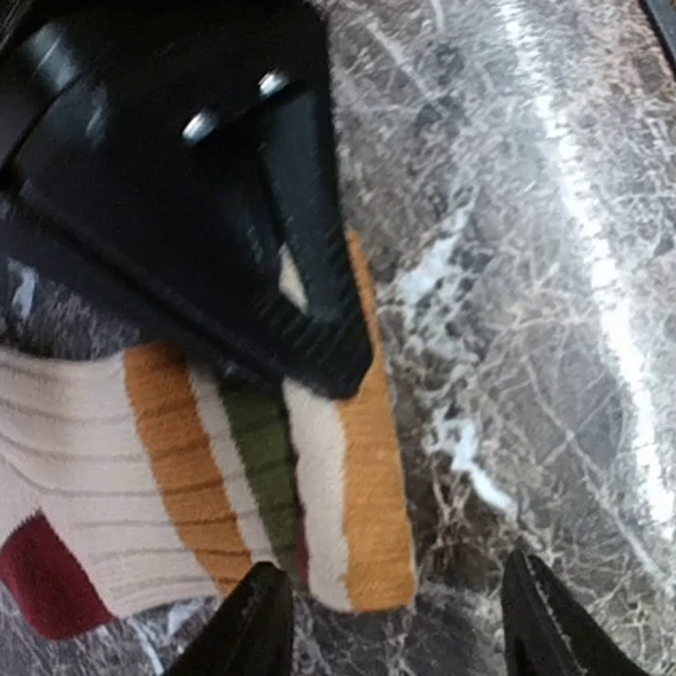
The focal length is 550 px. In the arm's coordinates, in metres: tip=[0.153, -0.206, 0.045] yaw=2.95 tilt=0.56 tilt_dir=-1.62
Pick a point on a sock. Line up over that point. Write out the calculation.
Sock: at (121, 483)
Spot straight below the gripper: (404, 564)
Error right in the image ≈ -0.075 m
Error up in the image ≈ 0.009 m
Image right, in the arm's axes = (cos(yaw), sin(yaw)) = (cos(2.95), sin(2.95)) = (-0.982, 0.190)
Image up, in the arm's axes = (-sin(yaw), cos(yaw)) = (-0.190, -0.982)
Move = error right × image right + error up × image up = -0.075 × (-0.982, 0.190) + 0.009 × (-0.190, -0.982) = (0.072, -0.023) m
New position = tip + move = (0.153, -0.206) + (0.072, -0.023) = (0.225, -0.229) m
Length of the move = √(0.072² + (-0.023)²) = 0.076 m
Lined up to begin with (within 0.02 m)? 0.076 ≥ 0.02, so no
